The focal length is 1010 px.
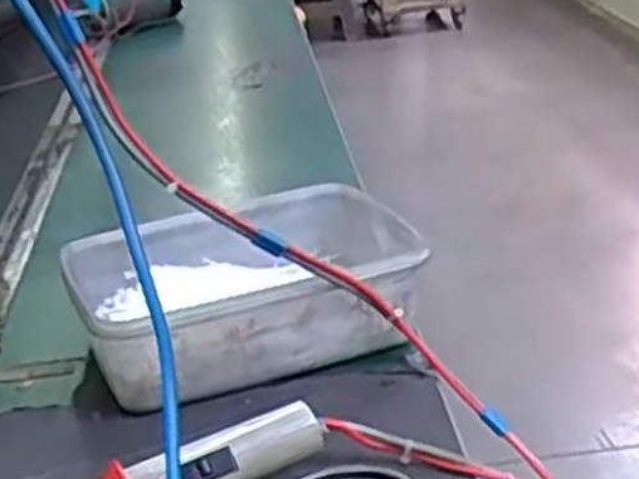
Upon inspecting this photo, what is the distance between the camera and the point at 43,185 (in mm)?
986

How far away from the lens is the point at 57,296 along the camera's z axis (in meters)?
0.77

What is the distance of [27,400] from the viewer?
0.63 meters

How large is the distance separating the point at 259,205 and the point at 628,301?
5.997ft

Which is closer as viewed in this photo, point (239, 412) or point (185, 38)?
point (239, 412)

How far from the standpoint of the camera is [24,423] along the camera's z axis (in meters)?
0.60

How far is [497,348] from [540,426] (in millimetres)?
187

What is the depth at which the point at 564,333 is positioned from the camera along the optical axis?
226.9 cm

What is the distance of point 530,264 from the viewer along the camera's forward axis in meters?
2.39

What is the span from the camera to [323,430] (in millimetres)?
529

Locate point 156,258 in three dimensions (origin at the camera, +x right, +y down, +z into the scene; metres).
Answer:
(-0.117, 0.014, 0.716)

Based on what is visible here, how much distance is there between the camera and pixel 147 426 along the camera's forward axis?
59.5 centimetres

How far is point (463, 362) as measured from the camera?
7.086 feet

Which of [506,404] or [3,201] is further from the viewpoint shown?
[506,404]

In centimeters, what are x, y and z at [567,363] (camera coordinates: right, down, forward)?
(54.9, 27.7, 225.7)

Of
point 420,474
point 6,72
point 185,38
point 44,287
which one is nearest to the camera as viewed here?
point 420,474

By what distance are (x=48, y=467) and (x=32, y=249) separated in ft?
1.03

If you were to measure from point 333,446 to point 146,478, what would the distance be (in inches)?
4.17

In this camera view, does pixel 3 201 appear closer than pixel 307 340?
No

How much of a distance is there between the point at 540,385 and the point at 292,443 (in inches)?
68.94

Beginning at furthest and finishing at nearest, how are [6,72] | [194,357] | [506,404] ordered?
[506,404] → [6,72] → [194,357]

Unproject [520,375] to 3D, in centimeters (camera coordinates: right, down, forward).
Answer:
(43.0, 29.3, 218.2)

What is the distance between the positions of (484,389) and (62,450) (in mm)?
1672
